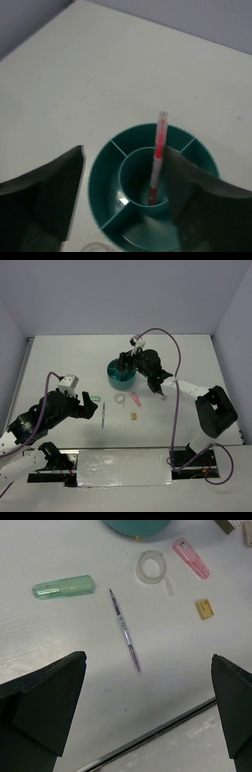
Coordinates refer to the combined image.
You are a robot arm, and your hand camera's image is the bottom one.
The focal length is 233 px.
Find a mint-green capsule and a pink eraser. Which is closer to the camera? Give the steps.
Mint-green capsule: at (62, 586), depth ≈ 33.5 cm
Pink eraser: at (191, 558), depth ≈ 41.1 cm
Comparison: 33.5 < 41.1
Closer: mint-green capsule
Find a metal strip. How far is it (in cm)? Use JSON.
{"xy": [203, 707], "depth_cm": 38.7}
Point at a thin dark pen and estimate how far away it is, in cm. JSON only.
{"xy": [124, 630], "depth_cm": 36.1}
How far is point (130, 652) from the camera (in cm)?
36.2
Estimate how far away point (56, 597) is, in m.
0.337
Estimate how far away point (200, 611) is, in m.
0.402
